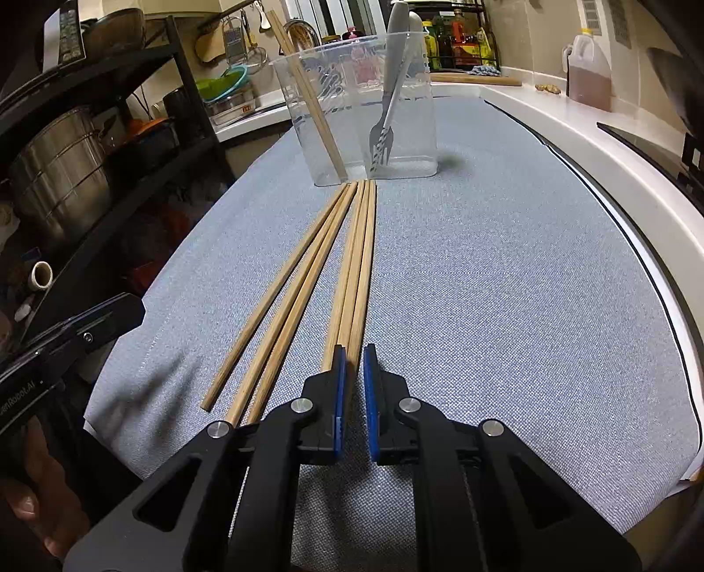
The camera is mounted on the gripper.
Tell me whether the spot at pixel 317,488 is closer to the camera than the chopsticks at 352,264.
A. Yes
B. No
A
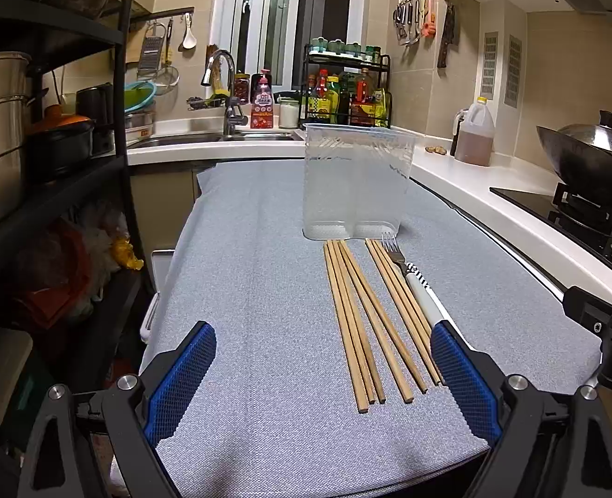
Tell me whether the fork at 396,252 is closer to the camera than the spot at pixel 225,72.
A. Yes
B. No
A
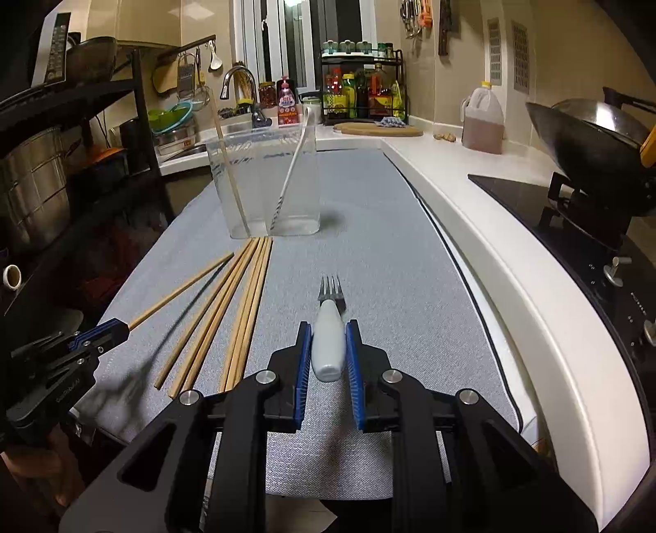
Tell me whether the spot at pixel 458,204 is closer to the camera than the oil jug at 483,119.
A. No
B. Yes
B
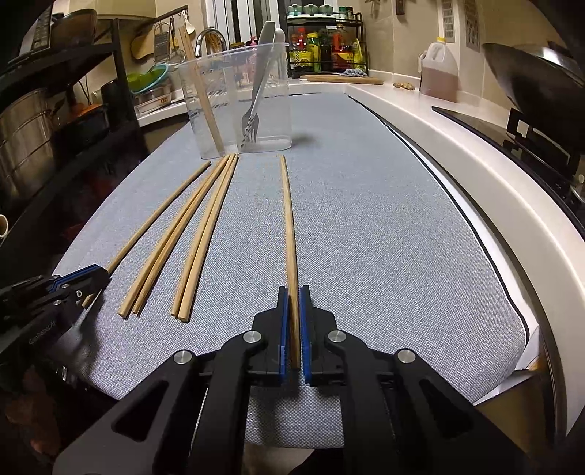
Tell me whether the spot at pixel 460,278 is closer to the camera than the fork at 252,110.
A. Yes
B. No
A
